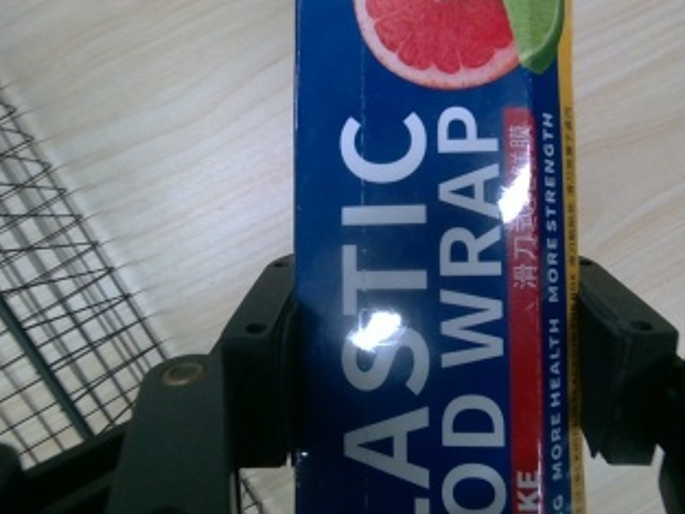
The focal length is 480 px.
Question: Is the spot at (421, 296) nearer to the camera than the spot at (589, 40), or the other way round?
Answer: the spot at (421, 296)

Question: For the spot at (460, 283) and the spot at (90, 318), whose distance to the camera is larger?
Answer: the spot at (90, 318)

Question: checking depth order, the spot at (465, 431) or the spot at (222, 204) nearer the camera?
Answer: the spot at (465, 431)

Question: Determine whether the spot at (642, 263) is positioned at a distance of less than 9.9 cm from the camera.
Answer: no

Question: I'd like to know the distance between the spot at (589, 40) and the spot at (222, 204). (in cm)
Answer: about 18.6 cm

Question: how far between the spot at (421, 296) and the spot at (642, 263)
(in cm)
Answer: about 20.8 cm

